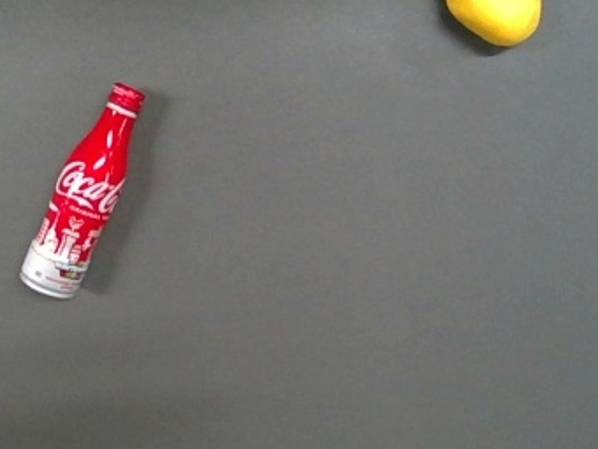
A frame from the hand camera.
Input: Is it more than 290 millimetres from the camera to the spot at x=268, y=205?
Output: Yes
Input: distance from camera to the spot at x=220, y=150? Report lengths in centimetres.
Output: 59.8 centimetres
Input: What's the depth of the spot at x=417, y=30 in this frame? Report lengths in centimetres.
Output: 59.7 centimetres
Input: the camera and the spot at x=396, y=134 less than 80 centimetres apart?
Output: Yes
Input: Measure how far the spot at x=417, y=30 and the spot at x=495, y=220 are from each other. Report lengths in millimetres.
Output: 180 millimetres
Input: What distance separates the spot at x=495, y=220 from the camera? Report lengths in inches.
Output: 24.7 inches
